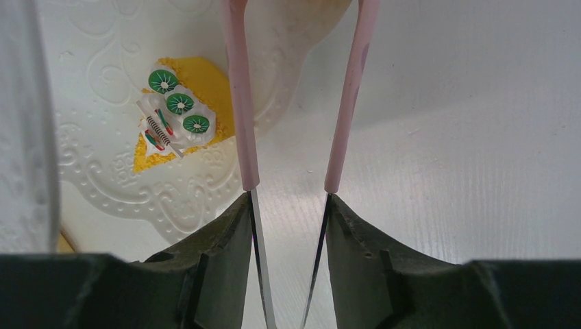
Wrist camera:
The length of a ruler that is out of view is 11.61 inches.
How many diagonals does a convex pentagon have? A convex pentagon has five diagonals.
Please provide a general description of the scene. Two gripper fingers with pink upper sections and black mounts extend over a pale surface. To the left, a white piece with raised scroll decoration holds a yellow item and a small wrapped item with green markings.
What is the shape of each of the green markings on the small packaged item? Each green marking is round.
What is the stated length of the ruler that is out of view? The stated length of the ruler is 11.61 inches.
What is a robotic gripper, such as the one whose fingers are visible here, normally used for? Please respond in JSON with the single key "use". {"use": "grasping and moving objects"}
Which sits in front relative to the camera, the spot at pixel (351, 240) or the yellow wedge at (179, 113)? The spot at pixel (351, 240), it seems.
